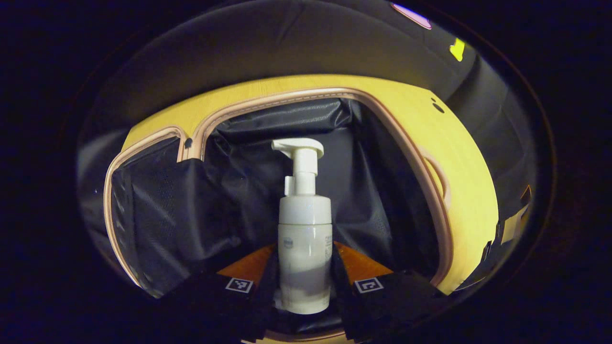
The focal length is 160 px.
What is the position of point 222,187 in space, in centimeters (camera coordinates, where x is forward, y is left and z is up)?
(15.2, 9.6, -1.5)

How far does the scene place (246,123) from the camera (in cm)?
17.0

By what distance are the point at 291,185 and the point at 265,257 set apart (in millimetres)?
71

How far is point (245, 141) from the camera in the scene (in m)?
0.185

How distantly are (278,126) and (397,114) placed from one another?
0.281 metres

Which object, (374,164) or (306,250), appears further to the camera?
(374,164)

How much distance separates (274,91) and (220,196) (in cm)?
25.7

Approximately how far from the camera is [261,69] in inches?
9.53

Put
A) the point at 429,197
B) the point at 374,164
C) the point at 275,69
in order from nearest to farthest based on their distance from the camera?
the point at 429,197 → the point at 374,164 → the point at 275,69

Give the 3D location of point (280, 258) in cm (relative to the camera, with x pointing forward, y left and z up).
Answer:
(10.5, 2.3, -7.5)

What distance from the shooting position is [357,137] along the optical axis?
205 mm

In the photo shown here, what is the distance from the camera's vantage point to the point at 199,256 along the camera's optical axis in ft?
0.266

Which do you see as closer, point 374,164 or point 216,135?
point 216,135

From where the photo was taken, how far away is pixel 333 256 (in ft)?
0.362

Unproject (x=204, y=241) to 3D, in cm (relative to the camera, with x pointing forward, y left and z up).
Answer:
(9.3, 8.4, -6.1)

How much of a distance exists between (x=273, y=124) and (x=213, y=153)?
0.082 meters

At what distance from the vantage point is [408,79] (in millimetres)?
341

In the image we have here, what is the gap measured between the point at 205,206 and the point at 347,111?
0.686 feet

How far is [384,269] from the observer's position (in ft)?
0.256

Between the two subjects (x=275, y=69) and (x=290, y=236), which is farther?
(x=275, y=69)

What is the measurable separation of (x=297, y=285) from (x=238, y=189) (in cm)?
13.2

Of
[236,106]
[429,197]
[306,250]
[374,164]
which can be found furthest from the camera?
[374,164]

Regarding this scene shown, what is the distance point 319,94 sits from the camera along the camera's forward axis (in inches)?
6.83
